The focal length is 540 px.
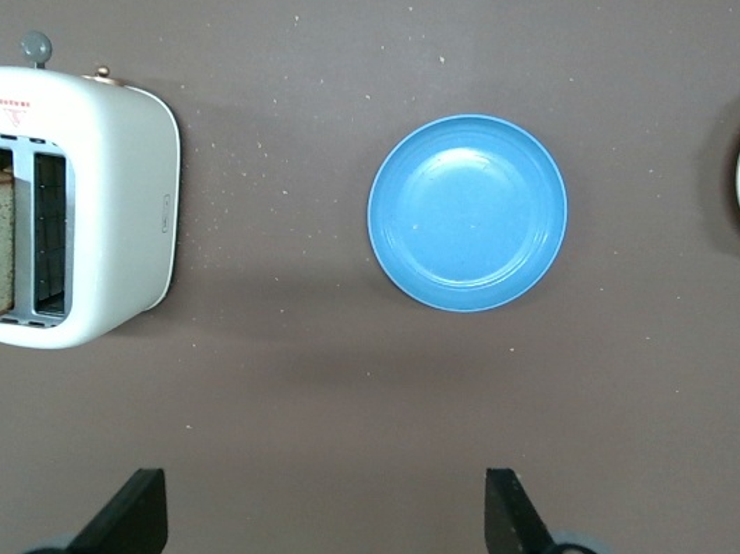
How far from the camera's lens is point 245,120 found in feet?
1.810

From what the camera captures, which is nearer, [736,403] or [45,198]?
[45,198]

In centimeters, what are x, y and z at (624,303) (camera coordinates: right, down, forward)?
(27.4, 2.9, 58.4)

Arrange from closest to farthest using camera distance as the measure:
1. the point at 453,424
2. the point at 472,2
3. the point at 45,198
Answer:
the point at 45,198 < the point at 472,2 < the point at 453,424

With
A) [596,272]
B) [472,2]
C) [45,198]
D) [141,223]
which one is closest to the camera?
[45,198]

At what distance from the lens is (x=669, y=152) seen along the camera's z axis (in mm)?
550

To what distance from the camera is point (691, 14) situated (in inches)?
20.58

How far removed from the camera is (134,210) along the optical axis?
1.516 feet

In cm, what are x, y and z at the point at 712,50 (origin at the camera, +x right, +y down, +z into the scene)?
(33.6, -22.2, 52.9)

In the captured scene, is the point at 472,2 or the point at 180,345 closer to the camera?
the point at 472,2

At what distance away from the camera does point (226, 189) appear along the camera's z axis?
1.859 feet

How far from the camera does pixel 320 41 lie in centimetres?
53.4

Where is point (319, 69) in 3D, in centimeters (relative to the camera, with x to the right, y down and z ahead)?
(-5.1, -20.9, 54.0)

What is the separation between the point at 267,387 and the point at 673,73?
53.6cm

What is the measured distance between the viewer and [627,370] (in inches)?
23.60

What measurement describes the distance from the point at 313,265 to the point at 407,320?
0.118 meters

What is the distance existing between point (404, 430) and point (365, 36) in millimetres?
425

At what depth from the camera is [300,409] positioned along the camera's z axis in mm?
618

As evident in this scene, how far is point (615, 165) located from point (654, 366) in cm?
22.6

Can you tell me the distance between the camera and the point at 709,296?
581 millimetres

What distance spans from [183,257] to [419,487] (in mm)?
378

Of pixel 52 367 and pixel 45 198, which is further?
pixel 52 367

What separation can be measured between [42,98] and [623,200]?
0.535 m
